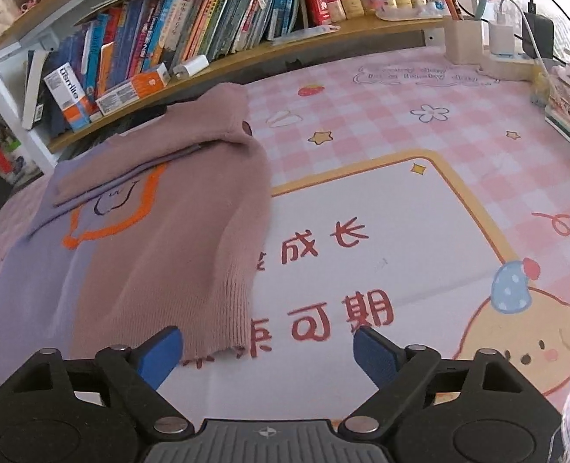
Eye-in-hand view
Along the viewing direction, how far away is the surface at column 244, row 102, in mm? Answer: That's 421 millimetres.
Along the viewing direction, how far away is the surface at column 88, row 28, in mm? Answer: That's 448 millimetres.
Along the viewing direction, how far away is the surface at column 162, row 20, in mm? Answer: That's 466 millimetres.
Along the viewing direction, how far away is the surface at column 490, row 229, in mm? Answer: That's 190 millimetres.
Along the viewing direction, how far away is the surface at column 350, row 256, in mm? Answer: That's 208 millimetres.
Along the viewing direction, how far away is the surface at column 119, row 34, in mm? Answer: That's 472 millimetres.
